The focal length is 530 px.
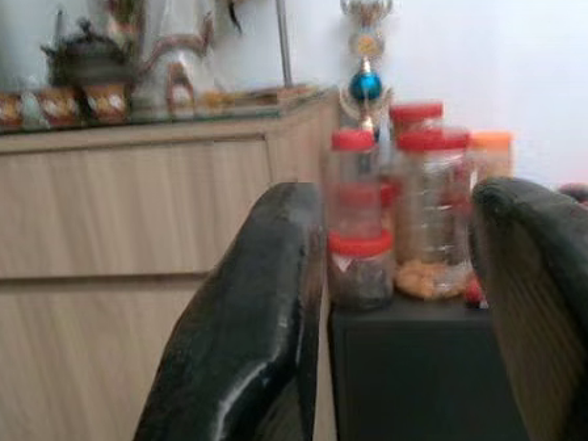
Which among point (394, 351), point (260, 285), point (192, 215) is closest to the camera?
point (260, 285)

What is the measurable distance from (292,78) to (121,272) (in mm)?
550

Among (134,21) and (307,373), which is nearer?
(307,373)

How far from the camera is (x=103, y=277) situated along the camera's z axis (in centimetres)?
66.0

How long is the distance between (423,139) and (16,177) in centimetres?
54.3

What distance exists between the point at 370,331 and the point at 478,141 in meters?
0.368

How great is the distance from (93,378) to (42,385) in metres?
0.077

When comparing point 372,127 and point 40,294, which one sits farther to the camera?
point 372,127

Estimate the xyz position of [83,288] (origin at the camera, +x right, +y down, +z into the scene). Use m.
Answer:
(-0.255, 0.083, 0.668)

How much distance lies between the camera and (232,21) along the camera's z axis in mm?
1118

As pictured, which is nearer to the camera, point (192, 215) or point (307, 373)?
point (307, 373)

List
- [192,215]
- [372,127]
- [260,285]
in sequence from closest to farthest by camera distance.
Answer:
[260,285] → [192,215] → [372,127]

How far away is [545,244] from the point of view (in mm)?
67

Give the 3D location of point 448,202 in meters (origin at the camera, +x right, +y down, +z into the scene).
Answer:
(0.242, -0.028, 0.828)

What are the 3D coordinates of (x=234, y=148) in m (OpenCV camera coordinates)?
(-0.063, -0.076, 0.577)

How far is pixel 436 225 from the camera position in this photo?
84.1 cm

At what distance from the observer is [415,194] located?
0.836 m

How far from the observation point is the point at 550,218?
70 millimetres

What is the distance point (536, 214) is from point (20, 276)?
71.1cm

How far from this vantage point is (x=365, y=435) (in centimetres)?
85.7

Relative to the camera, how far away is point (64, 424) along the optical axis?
74.7 centimetres

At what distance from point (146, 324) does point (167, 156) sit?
215 millimetres

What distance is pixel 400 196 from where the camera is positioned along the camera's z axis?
0.859m
